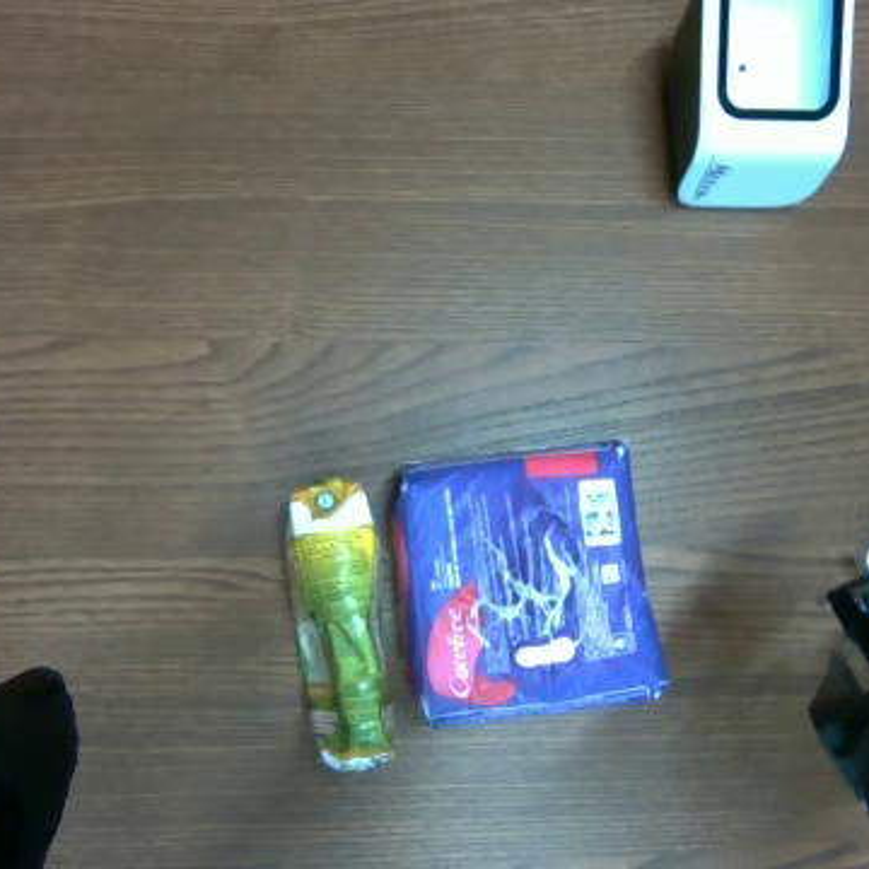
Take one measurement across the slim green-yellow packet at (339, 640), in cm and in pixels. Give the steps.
Actual span: about 13.7 cm
Edges: (326, 481), (351, 770)
Span in the image = sqrt((351 - 326)^2 + (770 - 481)^2) = 290 px
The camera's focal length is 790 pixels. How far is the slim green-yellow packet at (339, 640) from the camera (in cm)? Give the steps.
Distance = focal length * actual span / span in the image = 790 * 13.7 / 290 = 37.3 cm
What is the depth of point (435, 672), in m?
0.369
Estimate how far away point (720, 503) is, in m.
0.459
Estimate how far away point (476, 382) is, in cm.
45.9
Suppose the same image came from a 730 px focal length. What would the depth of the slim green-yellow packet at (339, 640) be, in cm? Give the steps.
Distance = focal length * actual span / span in the image = 730 * 13.7 / 290 = 34.5 cm
